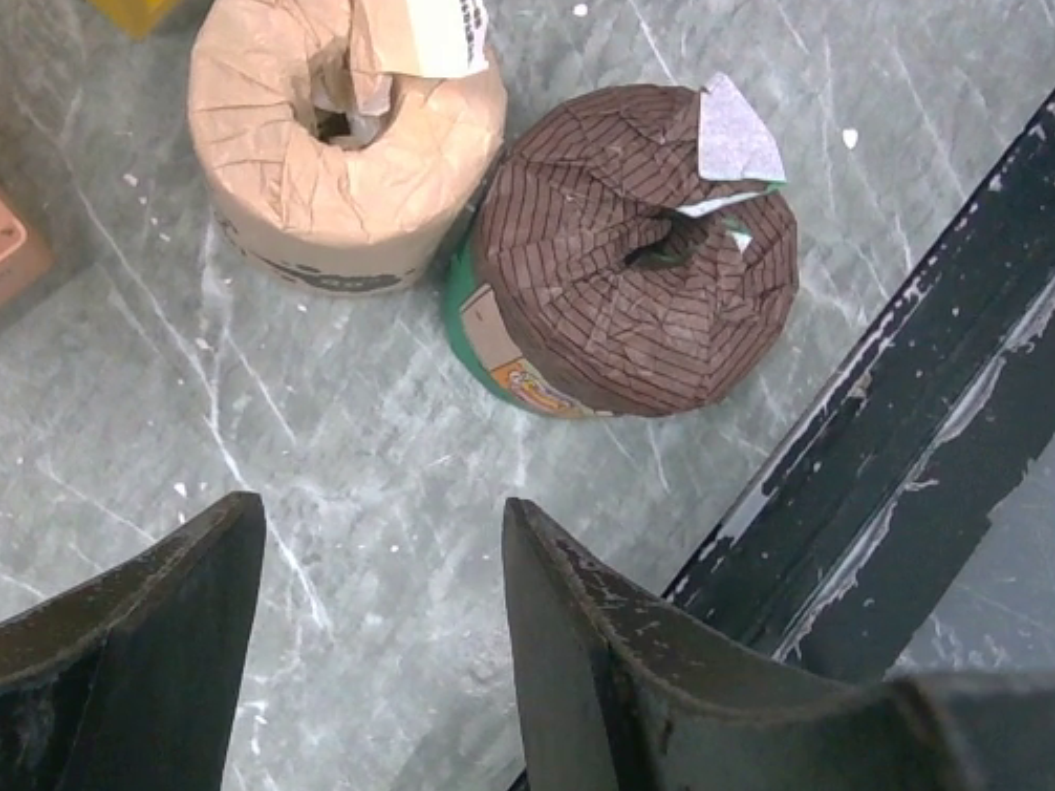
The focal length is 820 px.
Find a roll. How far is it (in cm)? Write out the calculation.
Pixel: (342, 162)
Endpoints: (202, 31), (468, 199)
Size in pixels = √((468 - 202)² + (199 - 31)²) = 315 px
Actual size ≈ 10.6 cm
Depth = focal length × actual size / size in pixels = 820 × 10.6 / 315 = 27.6 cm
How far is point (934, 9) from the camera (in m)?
0.45
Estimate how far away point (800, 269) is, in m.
0.43
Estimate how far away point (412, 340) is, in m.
0.40
